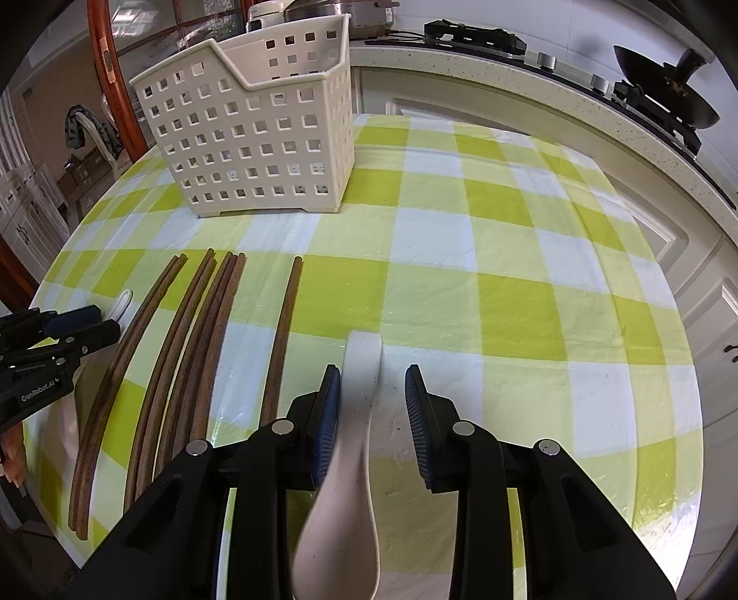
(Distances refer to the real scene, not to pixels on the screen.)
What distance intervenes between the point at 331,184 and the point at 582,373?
0.665ft

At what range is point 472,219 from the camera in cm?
20.2

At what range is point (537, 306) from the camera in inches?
6.18

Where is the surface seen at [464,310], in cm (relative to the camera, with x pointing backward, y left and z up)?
(-15.8, -5.4, -0.3)

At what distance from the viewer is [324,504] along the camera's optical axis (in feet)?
0.301

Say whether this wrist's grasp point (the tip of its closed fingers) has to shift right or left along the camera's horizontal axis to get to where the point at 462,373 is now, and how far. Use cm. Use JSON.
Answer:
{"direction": "right", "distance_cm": 4.6}

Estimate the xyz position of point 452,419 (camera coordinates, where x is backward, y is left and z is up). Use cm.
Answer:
(-8.1, -2.6, -3.6)

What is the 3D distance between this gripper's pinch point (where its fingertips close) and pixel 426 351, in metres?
0.034

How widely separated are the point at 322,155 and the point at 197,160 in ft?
0.330

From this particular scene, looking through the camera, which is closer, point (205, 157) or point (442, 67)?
point (205, 157)

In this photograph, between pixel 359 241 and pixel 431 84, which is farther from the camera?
pixel 431 84

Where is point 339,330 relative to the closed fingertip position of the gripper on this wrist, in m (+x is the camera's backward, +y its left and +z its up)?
(-0.024, 0.018, 0.023)

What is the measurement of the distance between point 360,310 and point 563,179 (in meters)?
0.281

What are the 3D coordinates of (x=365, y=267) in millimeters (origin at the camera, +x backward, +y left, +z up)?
(-177, 4, 23)

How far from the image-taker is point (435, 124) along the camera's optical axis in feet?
1.025

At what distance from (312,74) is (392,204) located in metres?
0.118

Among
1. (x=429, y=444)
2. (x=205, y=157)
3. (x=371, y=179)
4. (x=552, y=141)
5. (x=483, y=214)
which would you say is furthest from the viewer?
(x=552, y=141)

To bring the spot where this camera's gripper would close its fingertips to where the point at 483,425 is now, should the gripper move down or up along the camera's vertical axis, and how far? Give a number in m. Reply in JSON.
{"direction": "down", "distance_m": 0.022}

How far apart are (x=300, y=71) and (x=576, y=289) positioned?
0.877 ft

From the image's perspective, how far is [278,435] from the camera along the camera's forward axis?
0.238 feet

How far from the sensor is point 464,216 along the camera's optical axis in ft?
0.667

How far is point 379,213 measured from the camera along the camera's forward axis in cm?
20.7

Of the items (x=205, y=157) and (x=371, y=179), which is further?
(x=371, y=179)

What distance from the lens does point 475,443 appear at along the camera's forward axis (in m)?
0.067

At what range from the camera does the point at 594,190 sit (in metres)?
0.241

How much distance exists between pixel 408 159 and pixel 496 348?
0.203m

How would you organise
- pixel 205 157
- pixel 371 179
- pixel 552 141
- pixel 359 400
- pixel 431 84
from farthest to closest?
pixel 431 84 → pixel 552 141 → pixel 371 179 → pixel 205 157 → pixel 359 400
